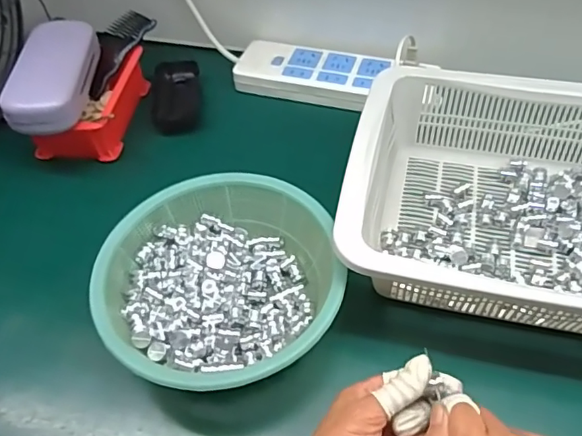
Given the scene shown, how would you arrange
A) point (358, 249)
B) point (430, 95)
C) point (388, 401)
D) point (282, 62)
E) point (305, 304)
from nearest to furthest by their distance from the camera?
point (388, 401), point (358, 249), point (305, 304), point (430, 95), point (282, 62)

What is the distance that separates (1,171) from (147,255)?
0.770 ft

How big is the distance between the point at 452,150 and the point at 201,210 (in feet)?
0.88

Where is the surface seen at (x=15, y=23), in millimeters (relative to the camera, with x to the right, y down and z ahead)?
(-312, -221, 608)

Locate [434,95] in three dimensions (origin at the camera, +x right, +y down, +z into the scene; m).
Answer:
(0.158, -0.136, 0.568)

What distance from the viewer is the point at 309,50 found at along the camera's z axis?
25.00 inches

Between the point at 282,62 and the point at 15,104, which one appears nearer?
the point at 15,104

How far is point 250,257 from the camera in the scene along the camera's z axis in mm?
459

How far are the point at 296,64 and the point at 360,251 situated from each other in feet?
1.06

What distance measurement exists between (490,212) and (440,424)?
0.782ft

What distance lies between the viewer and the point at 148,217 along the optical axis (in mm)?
449

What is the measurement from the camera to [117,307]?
1.342ft

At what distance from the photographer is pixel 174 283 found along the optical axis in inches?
17.11

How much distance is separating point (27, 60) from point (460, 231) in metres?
0.46

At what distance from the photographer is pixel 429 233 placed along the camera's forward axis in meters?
0.46

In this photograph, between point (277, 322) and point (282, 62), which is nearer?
point (277, 322)

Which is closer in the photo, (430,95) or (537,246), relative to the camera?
(537,246)

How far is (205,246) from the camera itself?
0.46 metres

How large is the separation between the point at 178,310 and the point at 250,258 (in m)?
0.08

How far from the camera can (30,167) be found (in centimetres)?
57.1

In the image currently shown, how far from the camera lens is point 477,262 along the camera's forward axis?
43.8 cm

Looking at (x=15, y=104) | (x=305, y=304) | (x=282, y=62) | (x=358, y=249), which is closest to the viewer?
(x=358, y=249)

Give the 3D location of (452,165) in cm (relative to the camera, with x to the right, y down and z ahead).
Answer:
(16.7, -5.5, 53.1)
